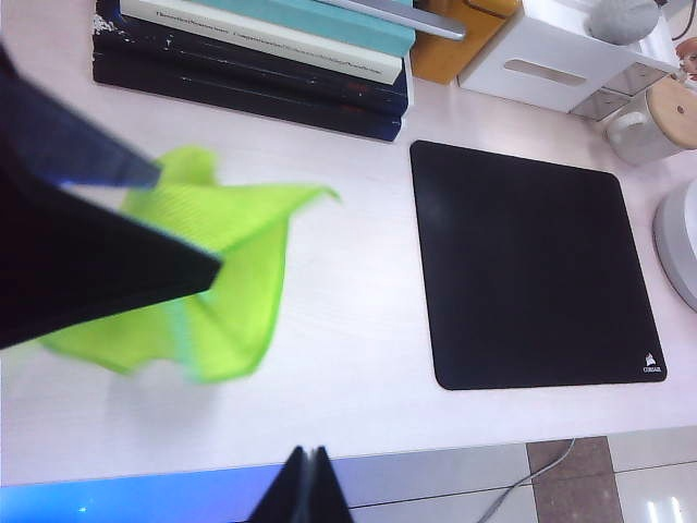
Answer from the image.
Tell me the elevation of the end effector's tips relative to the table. 316 mm
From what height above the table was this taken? 414 mm
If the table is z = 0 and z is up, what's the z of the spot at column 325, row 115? 18 mm
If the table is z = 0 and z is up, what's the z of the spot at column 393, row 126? 21 mm
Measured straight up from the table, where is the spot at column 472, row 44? 69 mm
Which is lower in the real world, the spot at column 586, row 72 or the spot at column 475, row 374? the spot at column 475, row 374
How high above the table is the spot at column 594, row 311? 0 mm
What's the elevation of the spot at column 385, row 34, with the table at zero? 91 mm
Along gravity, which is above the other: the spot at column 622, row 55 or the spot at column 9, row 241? the spot at column 9, row 241
